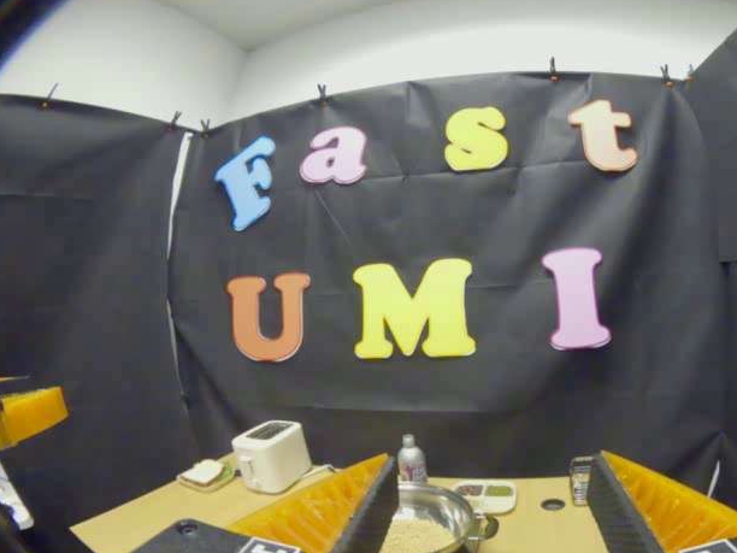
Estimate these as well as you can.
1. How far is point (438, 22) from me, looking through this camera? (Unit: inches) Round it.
55 inches.
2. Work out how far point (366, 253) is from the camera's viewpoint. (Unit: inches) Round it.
48 inches.
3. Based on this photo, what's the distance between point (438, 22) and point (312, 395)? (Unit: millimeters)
1786 millimeters.
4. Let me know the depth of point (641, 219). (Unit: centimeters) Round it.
83 centimeters.
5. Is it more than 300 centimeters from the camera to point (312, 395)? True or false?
False.
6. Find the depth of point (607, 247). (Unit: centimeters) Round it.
87 centimeters.
